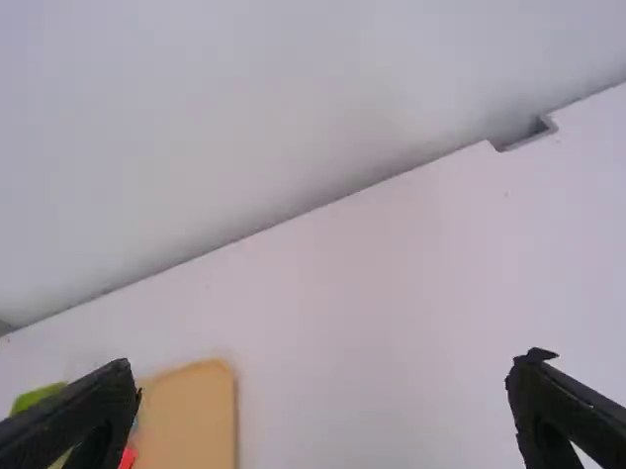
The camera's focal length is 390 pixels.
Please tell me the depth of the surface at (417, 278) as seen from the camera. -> approx. 0.364 metres
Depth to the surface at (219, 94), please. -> approx. 0.382 metres
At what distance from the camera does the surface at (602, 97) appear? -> approx. 0.413 metres
